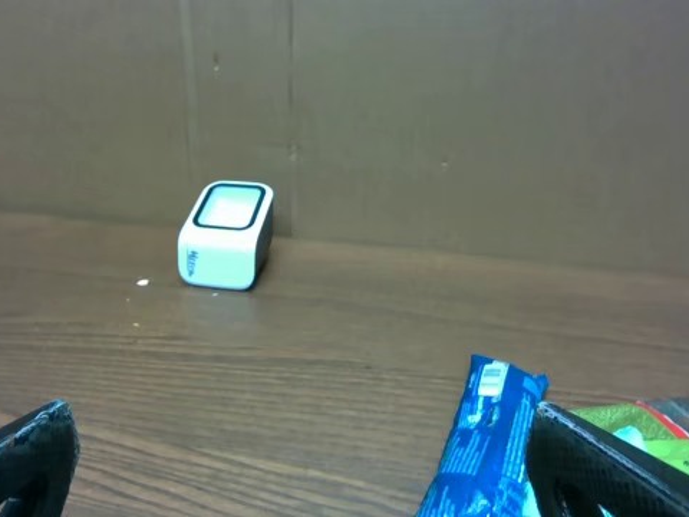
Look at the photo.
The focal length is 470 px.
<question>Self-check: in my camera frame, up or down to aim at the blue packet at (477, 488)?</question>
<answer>down</answer>
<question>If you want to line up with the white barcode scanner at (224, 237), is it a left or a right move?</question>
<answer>left</answer>
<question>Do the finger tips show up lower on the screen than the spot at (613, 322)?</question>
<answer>yes</answer>
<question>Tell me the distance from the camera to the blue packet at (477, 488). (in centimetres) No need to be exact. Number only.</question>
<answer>25</answer>
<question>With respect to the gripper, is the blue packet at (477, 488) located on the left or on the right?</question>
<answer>right</answer>
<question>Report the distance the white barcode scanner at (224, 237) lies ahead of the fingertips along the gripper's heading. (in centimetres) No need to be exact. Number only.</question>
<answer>39</answer>
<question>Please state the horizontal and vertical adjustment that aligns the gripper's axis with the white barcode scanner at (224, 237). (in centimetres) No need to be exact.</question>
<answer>left: 8, down: 12</answer>
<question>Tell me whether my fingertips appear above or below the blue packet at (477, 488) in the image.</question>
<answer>above</answer>
